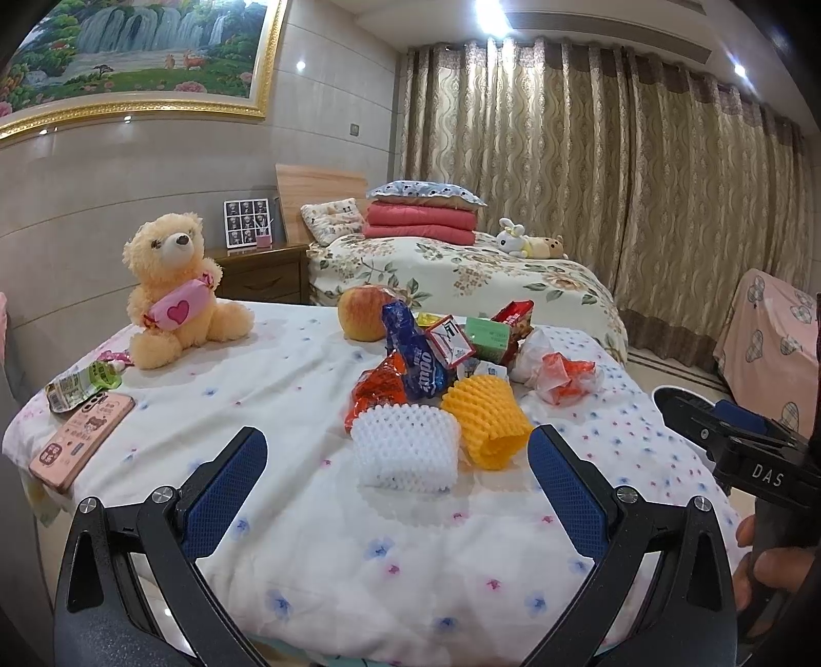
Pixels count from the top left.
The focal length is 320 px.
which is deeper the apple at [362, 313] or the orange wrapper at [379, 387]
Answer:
The apple.
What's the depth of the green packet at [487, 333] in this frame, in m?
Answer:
0.322 metres.
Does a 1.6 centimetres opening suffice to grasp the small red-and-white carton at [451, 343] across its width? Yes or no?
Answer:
No.
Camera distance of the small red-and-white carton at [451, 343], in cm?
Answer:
30.9 centimetres.
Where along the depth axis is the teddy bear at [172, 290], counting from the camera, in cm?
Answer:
34.2 centimetres.
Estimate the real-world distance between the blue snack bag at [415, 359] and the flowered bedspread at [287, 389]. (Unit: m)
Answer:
0.140 metres.
